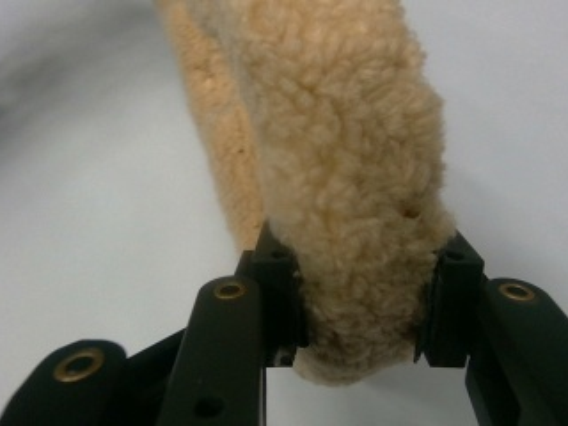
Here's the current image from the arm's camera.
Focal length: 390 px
Depth to the point at column 20, row 304, please. Round it.
Roughly 20 cm from the viewpoint.

What depth would a depth sensor at the camera report for the point at column 59, row 254? Round it.
About 21 cm from the camera.

How far back from the lens is the point at column 50, row 235? Round it.
22 cm from the camera.

What's the distance to the point at column 219, row 338 from the camera position? Round it.
Maybe 6 cm.

